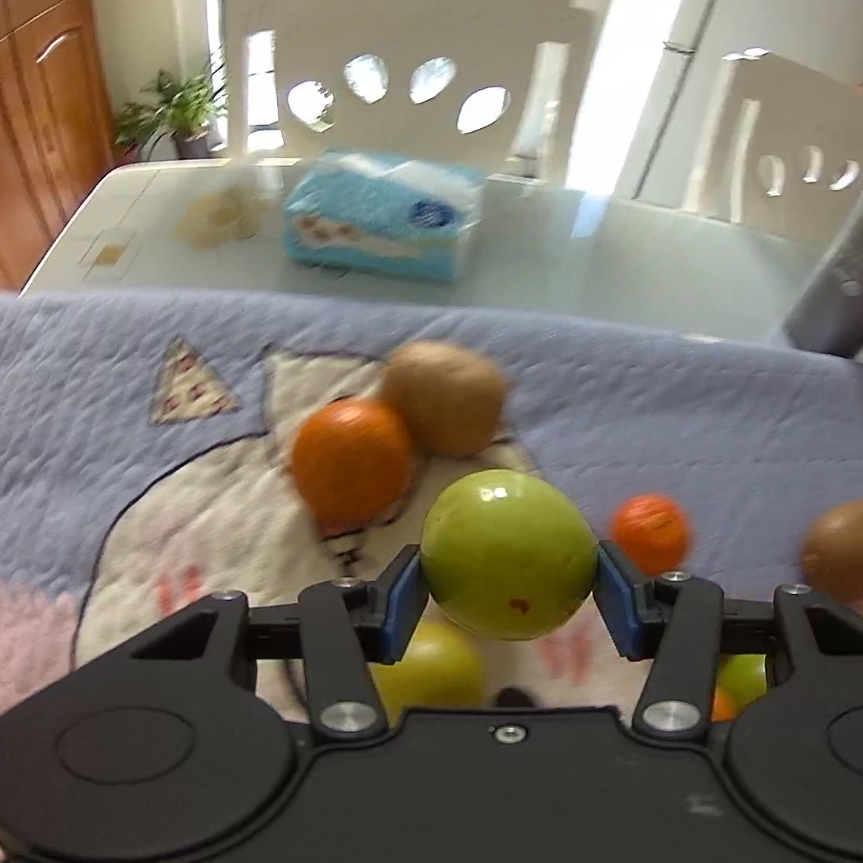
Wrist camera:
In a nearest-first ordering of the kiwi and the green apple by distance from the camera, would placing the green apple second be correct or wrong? Wrong
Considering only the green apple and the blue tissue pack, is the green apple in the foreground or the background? The foreground
